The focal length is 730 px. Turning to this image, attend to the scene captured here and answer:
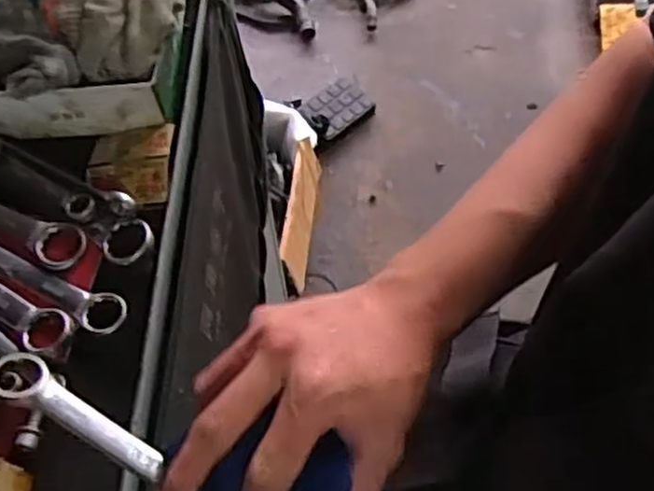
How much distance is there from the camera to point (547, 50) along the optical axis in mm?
1866

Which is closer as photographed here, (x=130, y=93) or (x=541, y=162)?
(x=541, y=162)

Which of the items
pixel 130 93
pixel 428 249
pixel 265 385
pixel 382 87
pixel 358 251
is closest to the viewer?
pixel 265 385

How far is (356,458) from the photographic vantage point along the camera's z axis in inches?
13.38

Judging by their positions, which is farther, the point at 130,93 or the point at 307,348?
the point at 130,93

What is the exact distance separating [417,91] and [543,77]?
1.053ft

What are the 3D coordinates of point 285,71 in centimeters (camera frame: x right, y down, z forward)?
(-10.5, -44.7, 188.1)

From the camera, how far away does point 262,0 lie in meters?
1.95

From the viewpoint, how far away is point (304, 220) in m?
1.48

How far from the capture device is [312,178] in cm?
151.2

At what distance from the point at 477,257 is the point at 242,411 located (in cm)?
14.1

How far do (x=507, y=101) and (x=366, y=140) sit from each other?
0.37m

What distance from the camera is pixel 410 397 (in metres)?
0.35

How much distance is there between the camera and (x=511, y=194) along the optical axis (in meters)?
0.39

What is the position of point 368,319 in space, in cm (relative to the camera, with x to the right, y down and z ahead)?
(2.0, 3.6, 35.8)

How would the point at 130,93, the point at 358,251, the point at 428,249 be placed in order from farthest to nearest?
the point at 358,251 → the point at 130,93 → the point at 428,249

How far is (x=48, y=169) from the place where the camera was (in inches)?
20.04

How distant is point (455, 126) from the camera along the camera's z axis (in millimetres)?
1756

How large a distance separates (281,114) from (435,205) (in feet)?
1.42

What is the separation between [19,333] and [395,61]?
4.991 ft

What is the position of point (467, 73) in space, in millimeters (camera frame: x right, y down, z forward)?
(352, -430, 1832)

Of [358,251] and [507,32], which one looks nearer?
[358,251]

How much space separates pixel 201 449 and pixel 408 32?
170.1 centimetres
